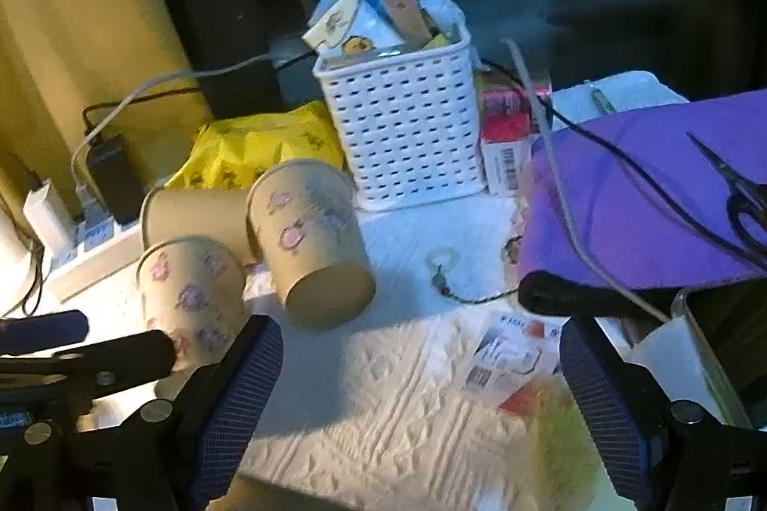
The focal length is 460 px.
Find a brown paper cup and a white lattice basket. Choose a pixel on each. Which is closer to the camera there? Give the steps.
Brown paper cup: at (302, 218), depth: about 25.3 cm
White lattice basket: at (404, 115), depth: about 30.2 cm
Comparison: 25.3 < 30.2
Closer to the camera: brown paper cup
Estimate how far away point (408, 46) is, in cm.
29.1
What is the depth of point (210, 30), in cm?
35.7
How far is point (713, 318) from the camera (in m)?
0.188
